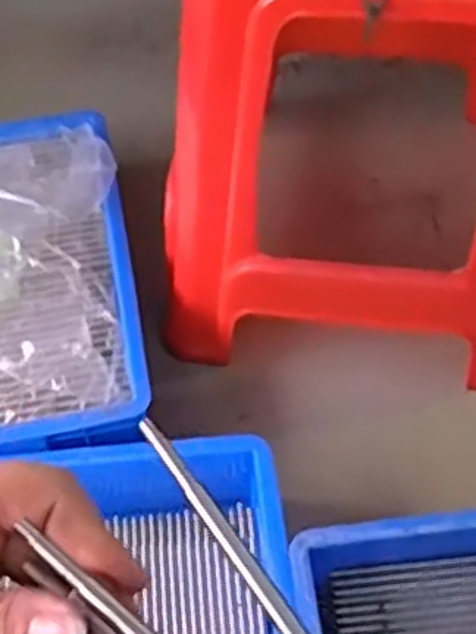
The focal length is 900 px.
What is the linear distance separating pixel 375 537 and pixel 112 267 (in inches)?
14.01

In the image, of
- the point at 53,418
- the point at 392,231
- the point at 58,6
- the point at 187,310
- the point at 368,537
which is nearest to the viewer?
the point at 368,537

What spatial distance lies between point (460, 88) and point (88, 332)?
0.544 meters

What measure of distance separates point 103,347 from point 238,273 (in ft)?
0.460

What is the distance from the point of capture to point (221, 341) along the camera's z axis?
88.7 cm

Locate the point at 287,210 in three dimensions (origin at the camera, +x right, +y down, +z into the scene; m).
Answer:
(0.056, -0.123, 1.042)

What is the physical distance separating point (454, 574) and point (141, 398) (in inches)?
11.69

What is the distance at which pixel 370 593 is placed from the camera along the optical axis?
2.360 feet

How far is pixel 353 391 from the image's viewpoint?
913 mm

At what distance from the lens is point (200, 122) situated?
28.30 inches

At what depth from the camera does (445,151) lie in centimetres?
104.8

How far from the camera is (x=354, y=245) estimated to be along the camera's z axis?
1.019m

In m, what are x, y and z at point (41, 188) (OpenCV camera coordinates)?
(-0.202, -0.132, 0.920)

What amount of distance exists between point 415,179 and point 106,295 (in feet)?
1.332

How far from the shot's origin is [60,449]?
764 mm

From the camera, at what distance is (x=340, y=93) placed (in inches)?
43.86

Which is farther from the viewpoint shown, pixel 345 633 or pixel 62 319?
pixel 62 319

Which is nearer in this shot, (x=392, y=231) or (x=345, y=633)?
(x=345, y=633)

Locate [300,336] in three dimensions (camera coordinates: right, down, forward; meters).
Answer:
(0.063, 0.020, 0.922)

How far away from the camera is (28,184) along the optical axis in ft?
3.037

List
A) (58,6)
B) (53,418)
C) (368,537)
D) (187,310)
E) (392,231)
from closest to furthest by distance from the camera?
1. (368,537)
2. (53,418)
3. (187,310)
4. (392,231)
5. (58,6)

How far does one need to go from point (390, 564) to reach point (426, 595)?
1.43 inches
